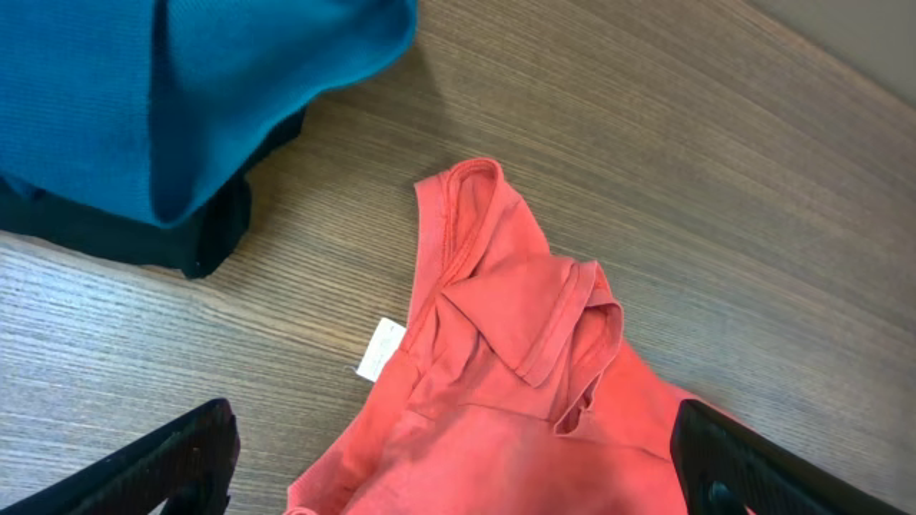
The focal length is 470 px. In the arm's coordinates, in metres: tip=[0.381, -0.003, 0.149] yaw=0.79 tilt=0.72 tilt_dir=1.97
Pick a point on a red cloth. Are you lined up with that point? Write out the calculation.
Red cloth: pixel (513, 422)
Where the gripper would land if it went straight down: (358, 378)
Gap right in the image ≈ 0.076 m
Gap up in the image ≈ -0.021 m
Image right, in the arm's axes = (cos(yaw), sin(yaw)) = (cos(0.79), sin(0.79)) = (0.704, 0.710)
Image up, in the arm's axes = (-sin(yaw), cos(yaw)) = (-0.710, 0.704)
Move = gap right × image right + gap up × image up = 0.076 × (0.704, 0.710) + (-0.021) × (-0.710, 0.704) = (0.068, 0.039) m
Target = tip + move = (0.381, -0.003) + (0.068, 0.039) = (0.449, 0.036) m
Distance to move = √(0.068² + 0.039²) = 0.078 m
Lined up (within 0.02 m)? 0.078 ≥ 0.02, so no
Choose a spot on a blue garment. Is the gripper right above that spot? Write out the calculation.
Blue garment: pixel (150, 85)
Where the gripper would land if it went straight down: (358, 378)
Gap right in the image ≈ -0.082 m
Gap up in the image ≈ 0.096 m
Image right, in the arm's axes = (cos(yaw), sin(yaw)) = (cos(0.79), sin(0.79)) = (0.704, 0.710)
Image up, in the arm's axes = (-sin(yaw), cos(yaw)) = (-0.710, 0.704)
Move = gap right × image right + gap up × image up = -0.082 × (0.704, 0.710) + 0.096 × (-0.710, 0.704) = (-0.126, 0.009) m
Target = tip + move = (0.381, -0.003) + (-0.126, 0.009) = (0.255, 0.006) m
Distance to move = √((-0.126)² + 0.009²) = 0.126 m
Lined up (within 0.02 m)? 0.126 ≥ 0.02, so no
